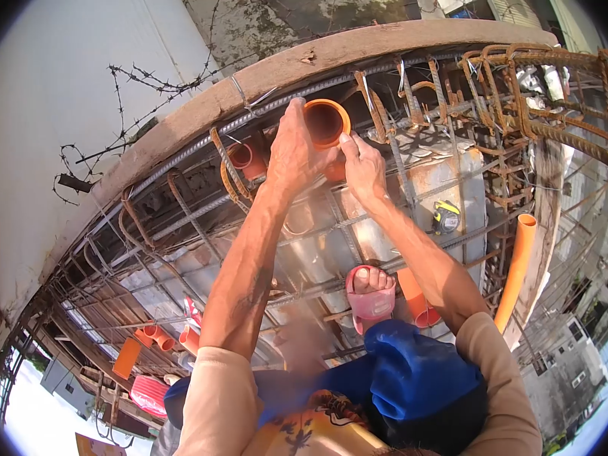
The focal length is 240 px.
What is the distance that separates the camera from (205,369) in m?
0.20

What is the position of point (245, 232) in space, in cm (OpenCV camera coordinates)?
(-7.6, 0.6, 29.8)

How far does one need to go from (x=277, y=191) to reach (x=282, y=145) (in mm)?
67

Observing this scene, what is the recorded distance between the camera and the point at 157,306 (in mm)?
614

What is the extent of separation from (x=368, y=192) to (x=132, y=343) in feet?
3.61

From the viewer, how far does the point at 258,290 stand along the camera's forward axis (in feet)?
0.91

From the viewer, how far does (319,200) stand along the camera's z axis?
0.42 metres

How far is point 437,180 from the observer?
0.40 m

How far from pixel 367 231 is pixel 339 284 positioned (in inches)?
4.97

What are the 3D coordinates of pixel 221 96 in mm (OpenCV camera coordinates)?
(-118, -190, 283)

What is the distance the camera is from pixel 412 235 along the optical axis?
30.0cm

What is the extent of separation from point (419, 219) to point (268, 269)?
330 millimetres

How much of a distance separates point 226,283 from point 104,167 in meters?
0.97

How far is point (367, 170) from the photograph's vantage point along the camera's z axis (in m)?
0.32

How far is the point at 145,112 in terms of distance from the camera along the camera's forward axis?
154.3cm

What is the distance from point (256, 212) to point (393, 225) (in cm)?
19.2

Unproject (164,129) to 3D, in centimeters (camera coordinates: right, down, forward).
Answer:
(-22.5, -16.0, 30.4)

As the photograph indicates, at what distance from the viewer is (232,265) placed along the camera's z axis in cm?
27.7
